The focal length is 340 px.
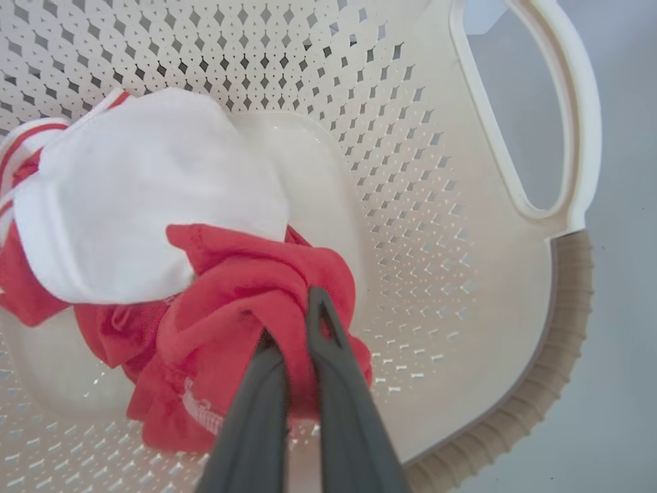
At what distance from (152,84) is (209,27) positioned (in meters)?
0.055

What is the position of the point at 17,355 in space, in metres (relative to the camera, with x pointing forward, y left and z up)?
(0.191, 0.193, -0.067)

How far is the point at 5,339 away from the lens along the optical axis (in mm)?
190

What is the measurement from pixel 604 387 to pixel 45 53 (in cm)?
51.8

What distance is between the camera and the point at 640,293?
0.362m

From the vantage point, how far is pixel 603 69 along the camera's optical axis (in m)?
0.404

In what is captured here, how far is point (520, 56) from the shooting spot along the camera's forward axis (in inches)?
14.24

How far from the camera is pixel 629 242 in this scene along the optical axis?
1.210 ft

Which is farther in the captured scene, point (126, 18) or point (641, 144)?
point (641, 144)

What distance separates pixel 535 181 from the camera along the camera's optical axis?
33.8cm

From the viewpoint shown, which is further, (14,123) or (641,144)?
(641,144)

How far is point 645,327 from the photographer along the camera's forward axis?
356 mm

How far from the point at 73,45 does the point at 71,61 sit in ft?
0.036

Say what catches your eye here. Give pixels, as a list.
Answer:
- basket [424,170]
- clothes [150,198]

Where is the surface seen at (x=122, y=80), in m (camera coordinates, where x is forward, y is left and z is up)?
(0.206, 0.129, 0.104)

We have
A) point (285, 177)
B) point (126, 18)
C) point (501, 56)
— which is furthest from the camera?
point (501, 56)

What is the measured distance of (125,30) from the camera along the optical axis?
18.0 centimetres

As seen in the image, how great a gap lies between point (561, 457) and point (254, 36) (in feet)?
1.390
